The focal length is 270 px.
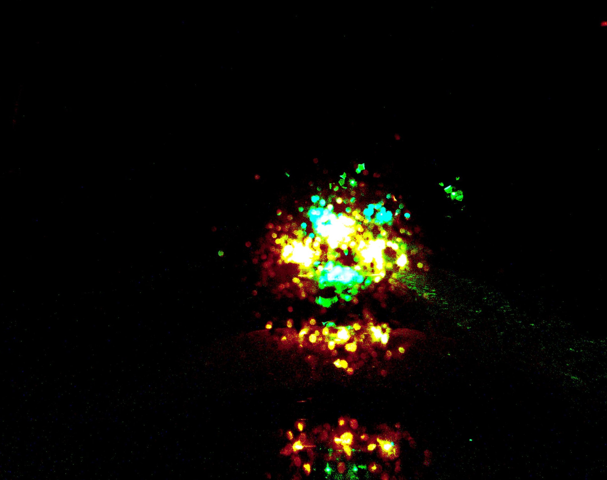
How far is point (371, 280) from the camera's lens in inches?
187

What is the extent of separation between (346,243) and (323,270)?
64cm

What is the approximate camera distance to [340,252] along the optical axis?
15.8 ft

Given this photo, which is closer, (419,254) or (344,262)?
(344,262)

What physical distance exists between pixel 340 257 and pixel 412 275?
346 cm

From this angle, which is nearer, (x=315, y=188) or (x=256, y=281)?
(x=256, y=281)

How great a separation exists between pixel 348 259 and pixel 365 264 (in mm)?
318

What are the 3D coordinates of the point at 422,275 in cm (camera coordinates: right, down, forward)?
(321, 96, 701)

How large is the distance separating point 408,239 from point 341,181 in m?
37.9

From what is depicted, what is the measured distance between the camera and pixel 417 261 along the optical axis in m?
9.47

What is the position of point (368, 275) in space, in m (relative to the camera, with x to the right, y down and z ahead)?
(1.16, 0.63, 4.76)

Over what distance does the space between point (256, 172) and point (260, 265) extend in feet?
225

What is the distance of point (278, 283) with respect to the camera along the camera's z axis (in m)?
7.49

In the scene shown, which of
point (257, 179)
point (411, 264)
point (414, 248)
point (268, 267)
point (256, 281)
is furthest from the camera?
point (257, 179)

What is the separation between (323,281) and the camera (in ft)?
15.8

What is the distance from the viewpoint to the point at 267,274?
8796mm

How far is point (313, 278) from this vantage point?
16.1ft

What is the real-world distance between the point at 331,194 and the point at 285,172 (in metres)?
30.4

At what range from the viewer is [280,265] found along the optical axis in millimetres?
11004

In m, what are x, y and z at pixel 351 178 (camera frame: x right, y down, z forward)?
(8.89, -11.12, 48.12)

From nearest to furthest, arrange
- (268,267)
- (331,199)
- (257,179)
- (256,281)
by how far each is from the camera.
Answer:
(256,281), (268,267), (331,199), (257,179)

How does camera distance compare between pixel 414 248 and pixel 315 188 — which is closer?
pixel 414 248

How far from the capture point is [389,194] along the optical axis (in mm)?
25397
